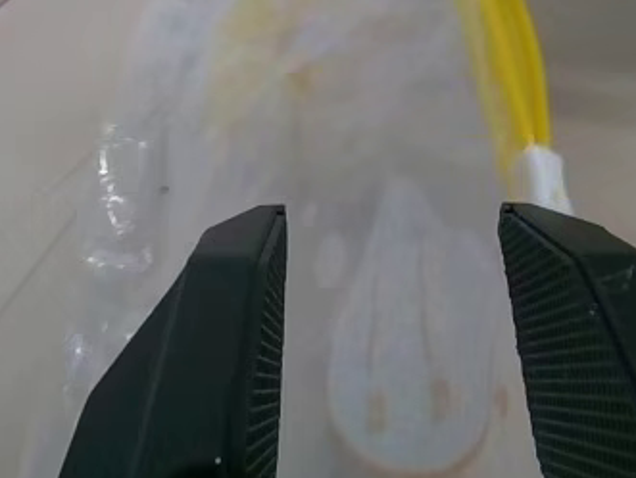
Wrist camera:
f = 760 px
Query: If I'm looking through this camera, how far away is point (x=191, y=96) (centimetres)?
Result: 25.5 cm
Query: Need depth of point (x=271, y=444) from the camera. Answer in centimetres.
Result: 7.4 cm
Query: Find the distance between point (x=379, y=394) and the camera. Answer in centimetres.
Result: 16.3 cm
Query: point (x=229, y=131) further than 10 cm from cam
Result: Yes
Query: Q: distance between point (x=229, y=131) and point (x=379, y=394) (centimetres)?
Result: 10.5 cm
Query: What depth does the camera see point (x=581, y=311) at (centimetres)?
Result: 7.5 cm
